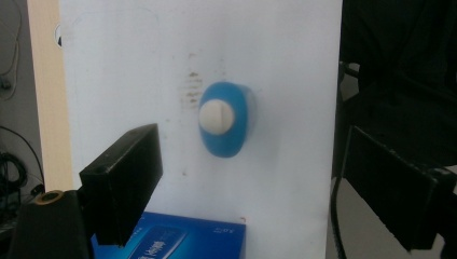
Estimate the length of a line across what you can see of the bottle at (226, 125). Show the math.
Actual size ≈ 8.0 cm
Endpoints: (226, 82), (226, 157)
Size in the image = 157 - 82 = 75 px
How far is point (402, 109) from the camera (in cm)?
44.3
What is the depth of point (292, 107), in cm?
38.7
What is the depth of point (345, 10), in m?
0.441
